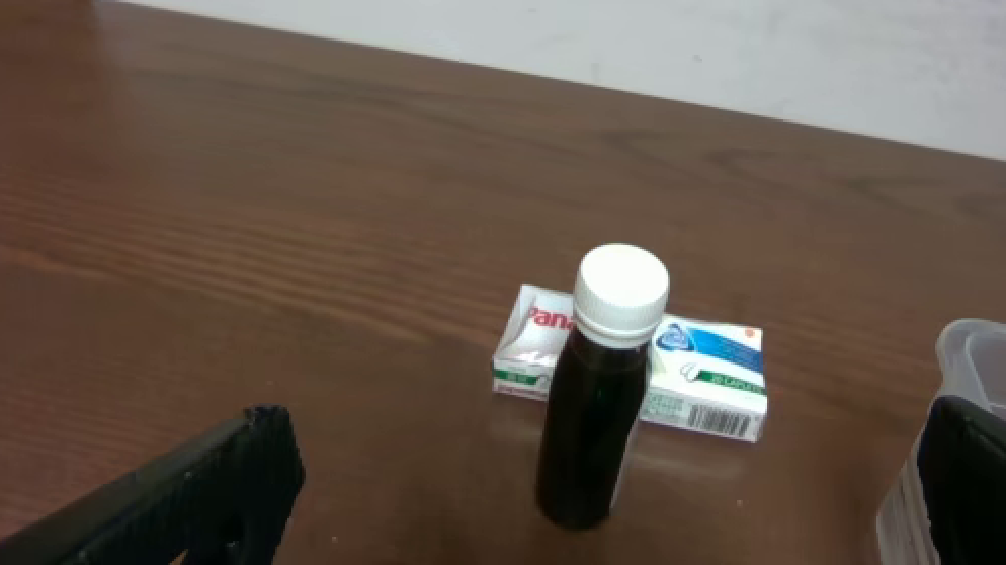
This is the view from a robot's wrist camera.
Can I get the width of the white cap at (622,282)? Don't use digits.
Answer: Three centimetres
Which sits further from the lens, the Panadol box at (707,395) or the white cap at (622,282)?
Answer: The Panadol box
